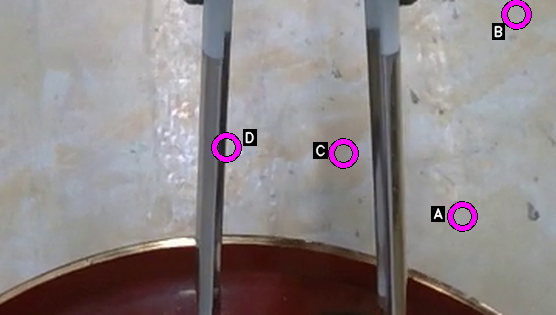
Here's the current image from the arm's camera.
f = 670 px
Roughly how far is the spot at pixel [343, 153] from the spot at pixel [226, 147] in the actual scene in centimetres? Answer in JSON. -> {"result_cm": 4.3}
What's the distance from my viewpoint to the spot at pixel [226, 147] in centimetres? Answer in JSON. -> {"result_cm": 24.8}
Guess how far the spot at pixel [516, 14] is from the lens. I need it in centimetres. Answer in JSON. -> {"result_cm": 24.4}
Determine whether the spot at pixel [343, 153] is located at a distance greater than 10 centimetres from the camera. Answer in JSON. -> {"result": true}
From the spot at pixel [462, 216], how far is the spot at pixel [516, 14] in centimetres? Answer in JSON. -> {"result_cm": 7.8}
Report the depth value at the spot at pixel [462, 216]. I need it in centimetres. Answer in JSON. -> {"result_cm": 23.4}
